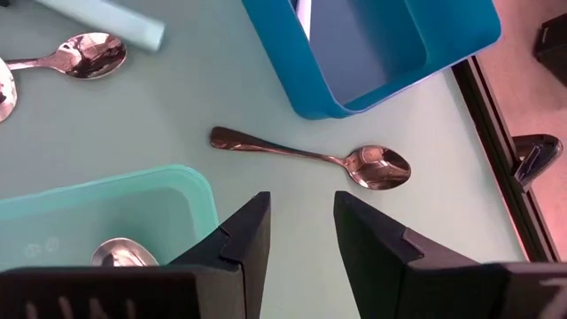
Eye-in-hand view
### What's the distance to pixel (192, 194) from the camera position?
roughly 20.4 centimetres

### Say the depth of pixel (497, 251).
roughly 30.3 centimetres

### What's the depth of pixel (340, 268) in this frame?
roughly 23.9 centimetres

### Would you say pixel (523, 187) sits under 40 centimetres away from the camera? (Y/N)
Y

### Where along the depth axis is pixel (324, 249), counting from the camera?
roughly 23.6 centimetres

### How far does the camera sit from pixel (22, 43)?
roughly 17.9 centimetres

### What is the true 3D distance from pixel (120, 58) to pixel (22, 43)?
roughly 5.6 centimetres

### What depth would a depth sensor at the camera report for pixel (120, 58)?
roughly 19.1 centimetres

